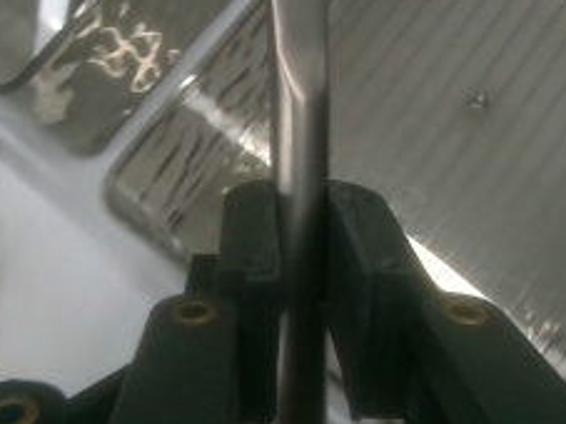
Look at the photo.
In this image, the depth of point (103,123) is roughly 9 inches.
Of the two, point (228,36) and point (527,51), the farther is point (527,51).
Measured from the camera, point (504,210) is 9 inches away.
